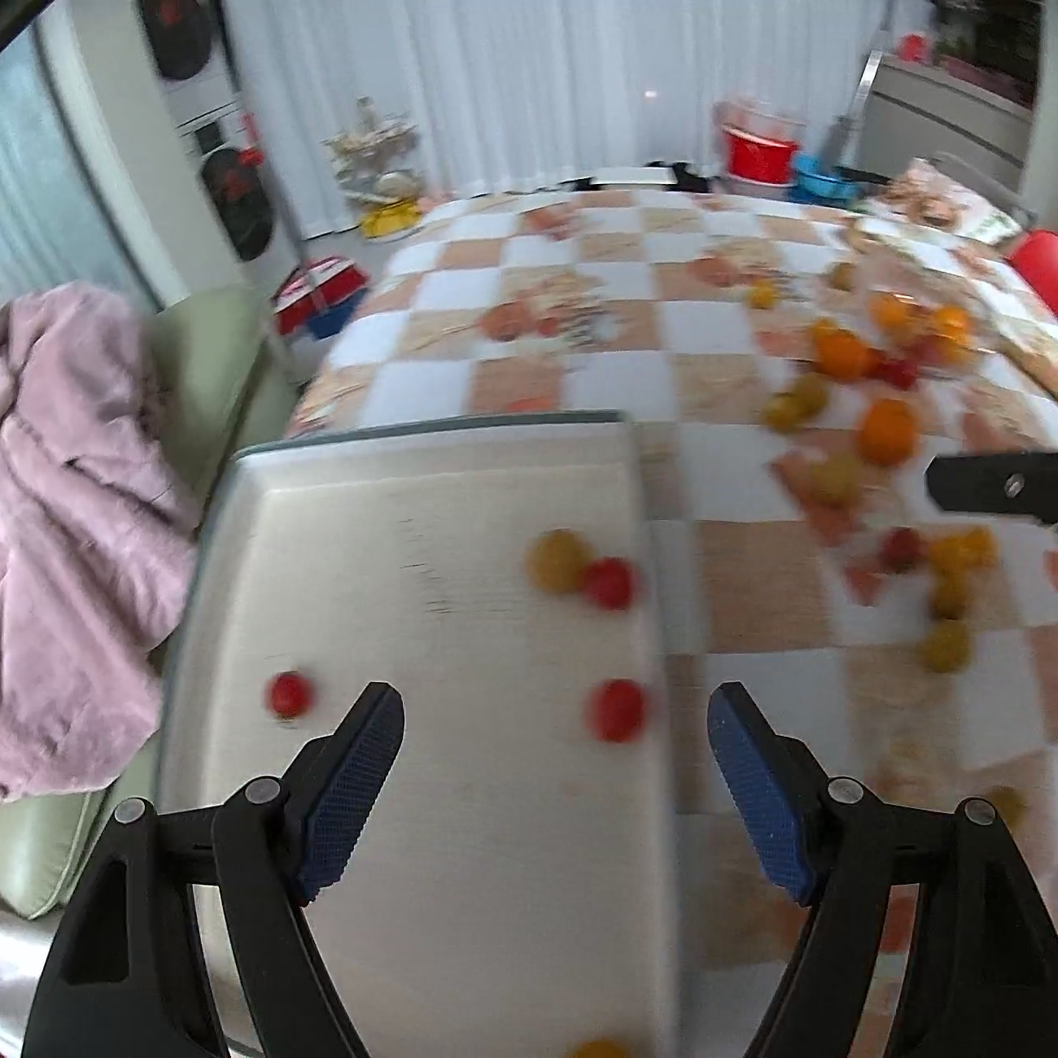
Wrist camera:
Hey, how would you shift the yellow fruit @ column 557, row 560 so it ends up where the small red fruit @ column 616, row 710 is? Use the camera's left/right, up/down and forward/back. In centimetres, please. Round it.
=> right: 2cm; down: 5cm; back: 3cm
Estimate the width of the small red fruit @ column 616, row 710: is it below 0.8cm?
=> no
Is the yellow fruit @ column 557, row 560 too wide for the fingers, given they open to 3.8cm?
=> no
